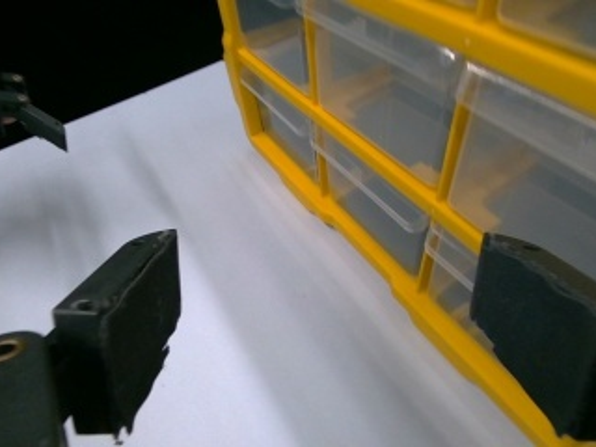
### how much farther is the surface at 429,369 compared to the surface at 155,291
The surface at 429,369 is farther by 20.0 centimeters.

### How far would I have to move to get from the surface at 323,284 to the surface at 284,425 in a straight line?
Around 11.2 centimeters, point to point.

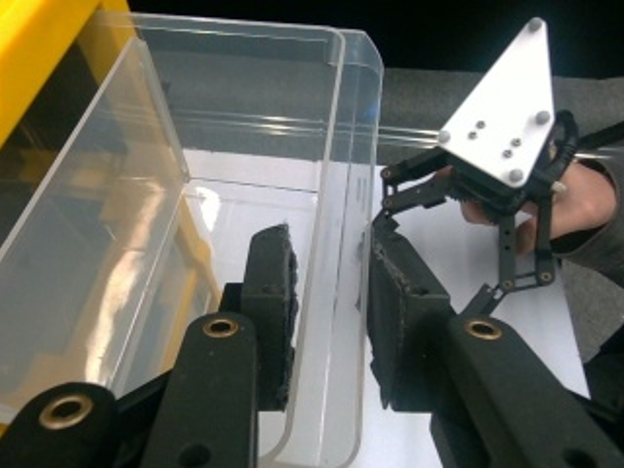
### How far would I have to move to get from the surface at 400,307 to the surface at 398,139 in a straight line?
Around 128.8 centimeters, point to point.

